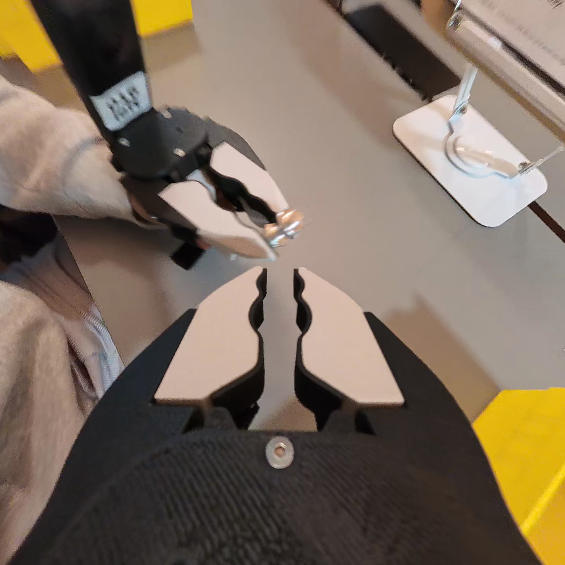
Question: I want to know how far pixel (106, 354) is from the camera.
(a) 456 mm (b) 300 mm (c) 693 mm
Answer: b

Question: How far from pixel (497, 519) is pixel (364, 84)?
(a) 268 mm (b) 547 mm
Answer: b

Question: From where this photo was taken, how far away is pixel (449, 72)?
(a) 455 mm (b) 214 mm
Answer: a

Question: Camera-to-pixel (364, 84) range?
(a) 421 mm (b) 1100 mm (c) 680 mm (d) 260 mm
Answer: a

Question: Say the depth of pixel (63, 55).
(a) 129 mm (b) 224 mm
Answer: a

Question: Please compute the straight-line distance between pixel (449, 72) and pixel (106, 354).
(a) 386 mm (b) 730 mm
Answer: b

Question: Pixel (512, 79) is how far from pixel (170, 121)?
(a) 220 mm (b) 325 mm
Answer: b

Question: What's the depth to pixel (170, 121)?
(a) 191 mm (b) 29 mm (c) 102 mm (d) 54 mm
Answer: a

